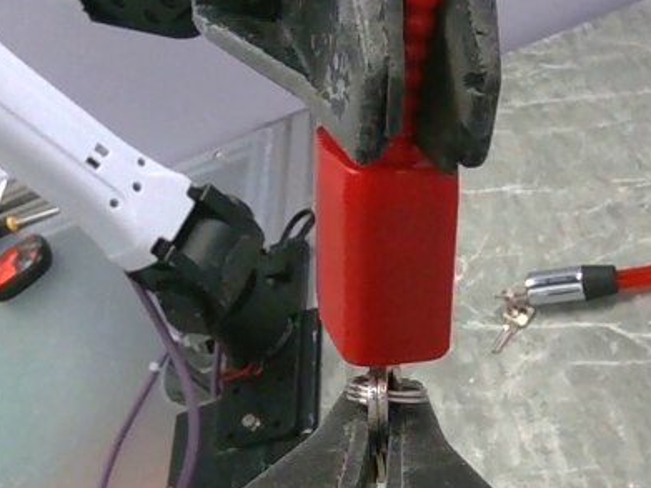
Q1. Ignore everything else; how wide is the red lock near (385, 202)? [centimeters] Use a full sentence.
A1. The width across the red lock near (385, 202) works out to 2.1 cm.

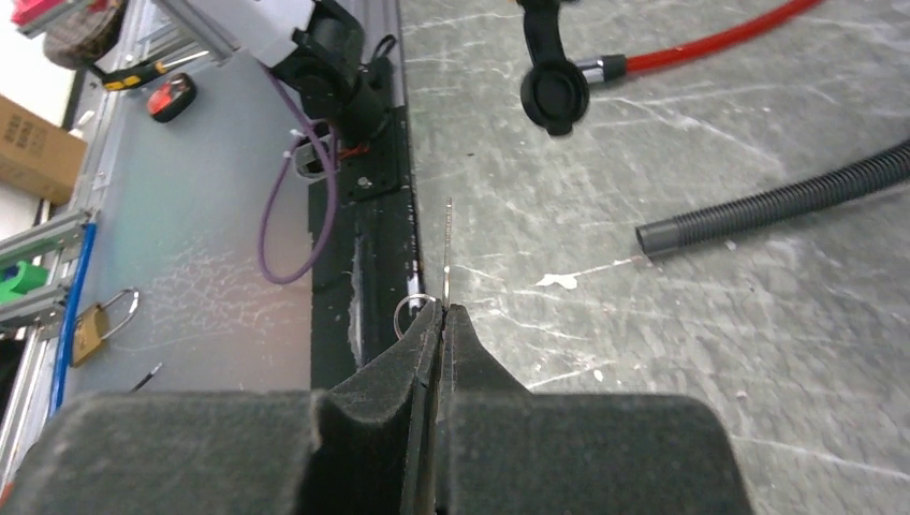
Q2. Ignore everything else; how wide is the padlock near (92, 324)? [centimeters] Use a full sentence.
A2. The width across the padlock near (92, 324) works out to 4.5 cm.

